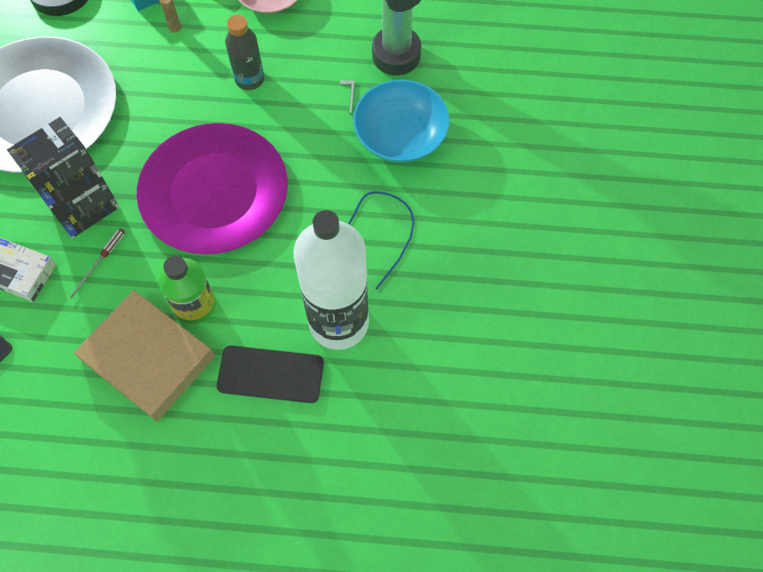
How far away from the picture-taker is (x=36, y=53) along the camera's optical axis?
1437mm

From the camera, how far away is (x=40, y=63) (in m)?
1.44

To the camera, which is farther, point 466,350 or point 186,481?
point 466,350

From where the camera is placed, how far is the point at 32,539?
113.5cm

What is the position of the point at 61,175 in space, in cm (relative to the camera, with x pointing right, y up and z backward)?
(-44.1, 15.3, -118.7)

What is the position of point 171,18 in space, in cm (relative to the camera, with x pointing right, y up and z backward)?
(-35.1, 44.7, -143.8)

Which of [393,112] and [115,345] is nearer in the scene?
[115,345]

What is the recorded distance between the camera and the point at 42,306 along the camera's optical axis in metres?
1.27

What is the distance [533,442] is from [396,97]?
0.59 metres

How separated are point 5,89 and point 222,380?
0.64 metres

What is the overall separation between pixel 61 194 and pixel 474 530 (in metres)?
0.74

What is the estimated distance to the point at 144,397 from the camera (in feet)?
3.86

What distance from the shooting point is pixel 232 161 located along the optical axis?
4.469 ft

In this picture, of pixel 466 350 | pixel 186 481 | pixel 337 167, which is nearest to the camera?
pixel 186 481

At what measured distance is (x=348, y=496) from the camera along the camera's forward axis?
1.16 meters

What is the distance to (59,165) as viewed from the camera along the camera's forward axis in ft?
3.84

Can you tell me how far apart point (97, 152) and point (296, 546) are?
0.69 m
